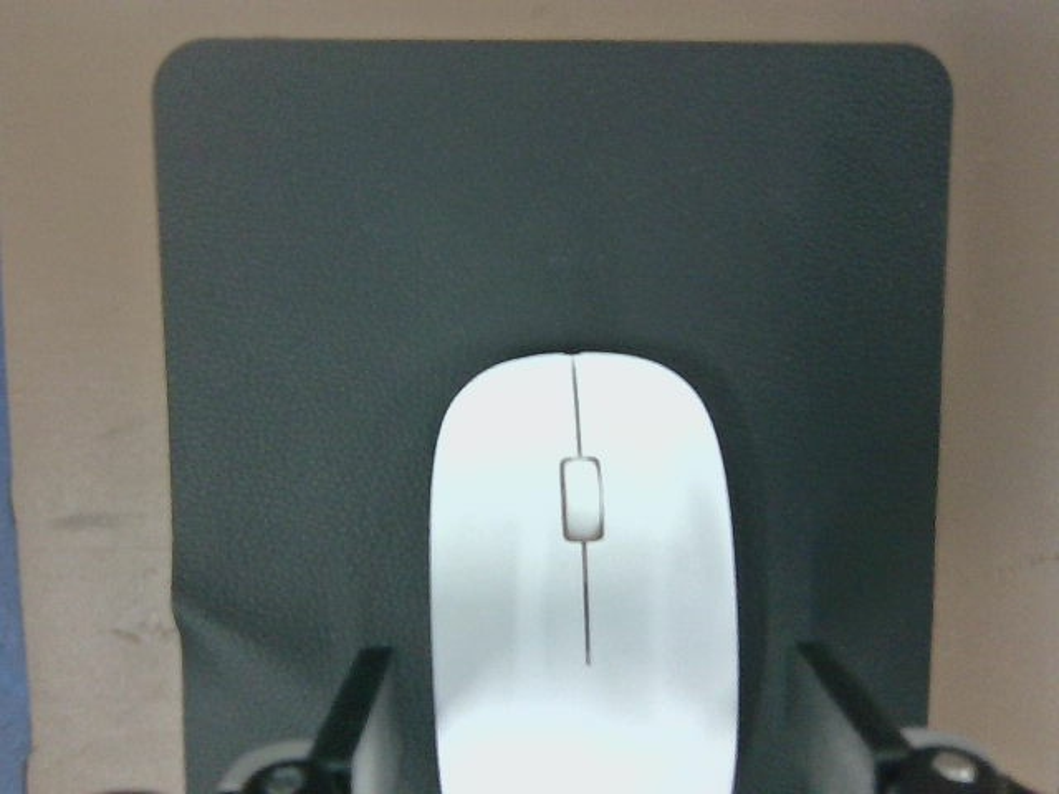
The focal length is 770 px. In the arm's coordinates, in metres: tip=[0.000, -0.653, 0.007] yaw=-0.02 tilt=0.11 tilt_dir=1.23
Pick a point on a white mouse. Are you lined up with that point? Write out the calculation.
White mouse: pixel (583, 579)
Spot straight below the gripper: (589, 673)
Error right in the picture ~ -0.001 m
Error up in the picture ~ 0.024 m
Picture right, in the arm's axes = (cos(yaw), sin(yaw)) = (cos(-0.02), sin(-0.02)) = (1.000, -0.020)
Picture up, in the arm's axes = (-sin(yaw), cos(yaw)) = (0.020, 1.000)
Move = error right * picture right + error up * picture up = -0.001 * (1.000, -0.020) + 0.024 * (0.020, 1.000) = (-0.001, 0.024) m
Goal = tip + move = (0.000, -0.653) + (-0.001, 0.024) = (-0.001, -0.629) m
Distance to move = sqrt((-0.001)**2 + 0.024**2) = 0.024 m
Lined up (within 0.02 m)? 0.024 >= 0.02, so no
